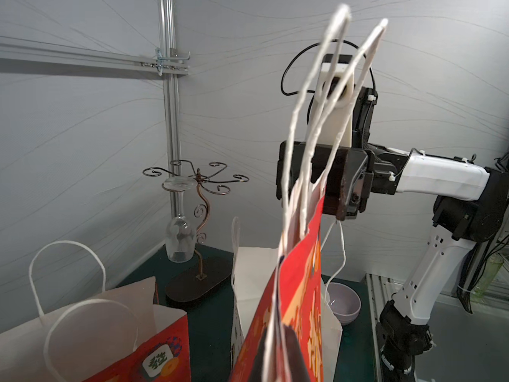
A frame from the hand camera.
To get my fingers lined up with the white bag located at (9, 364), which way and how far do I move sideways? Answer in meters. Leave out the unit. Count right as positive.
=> -0.291
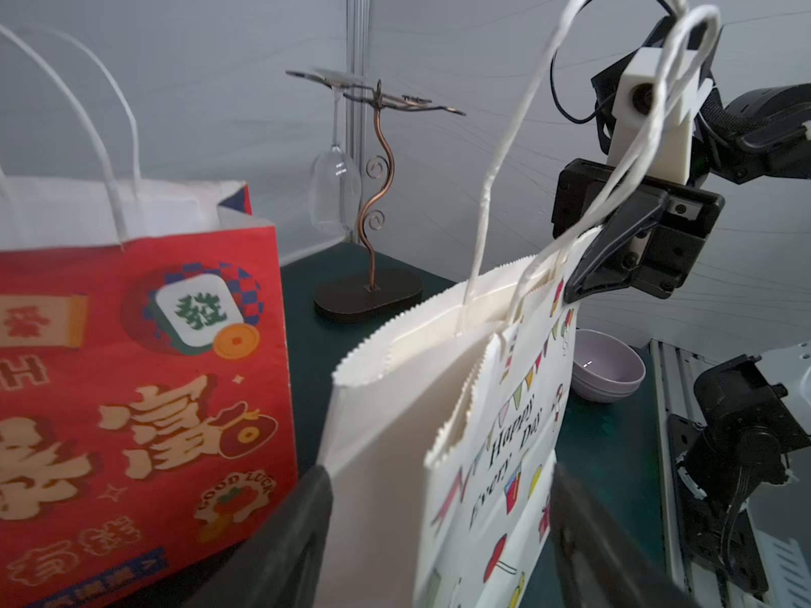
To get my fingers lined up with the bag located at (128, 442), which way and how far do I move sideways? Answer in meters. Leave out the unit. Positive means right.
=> -0.192
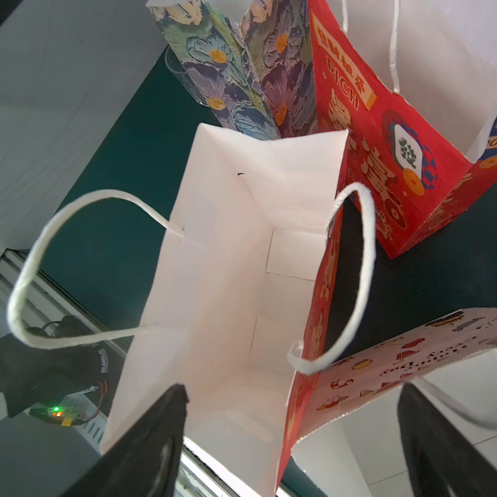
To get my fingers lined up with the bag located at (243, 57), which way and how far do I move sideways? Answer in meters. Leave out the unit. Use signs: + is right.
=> -0.047
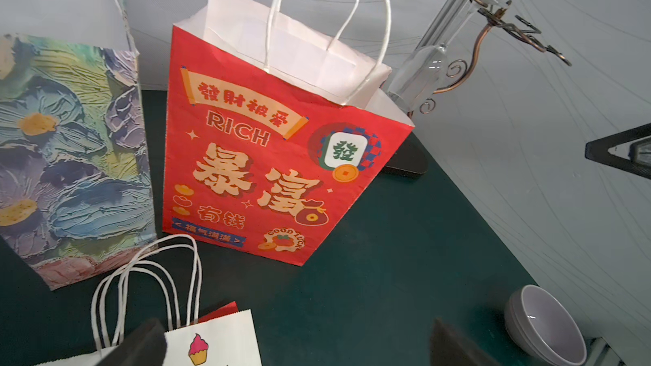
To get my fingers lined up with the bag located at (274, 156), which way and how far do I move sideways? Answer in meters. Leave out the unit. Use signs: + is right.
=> -0.021
